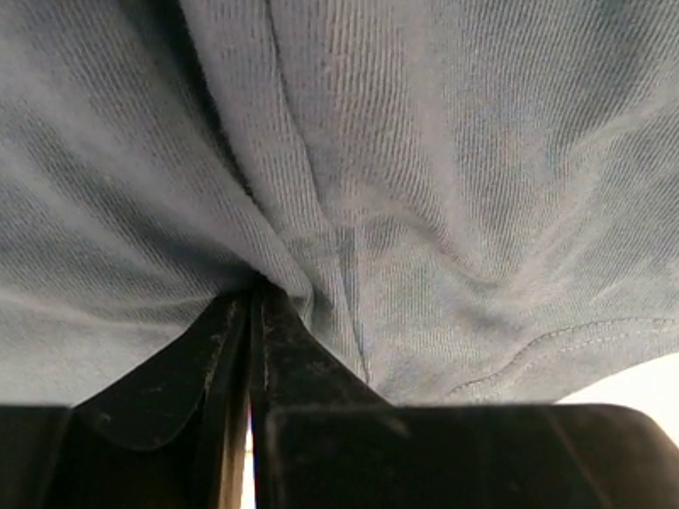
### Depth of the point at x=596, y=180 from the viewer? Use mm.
The camera is 125 mm from the point at x=596, y=180.

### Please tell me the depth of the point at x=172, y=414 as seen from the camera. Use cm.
Looks like 7.3 cm.

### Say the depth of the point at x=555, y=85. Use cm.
The point at x=555, y=85 sits about 10.2 cm away.

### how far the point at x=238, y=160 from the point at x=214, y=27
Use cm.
That's roughly 2.5 cm.

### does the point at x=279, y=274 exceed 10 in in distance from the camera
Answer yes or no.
no

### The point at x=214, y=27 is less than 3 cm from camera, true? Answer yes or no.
no

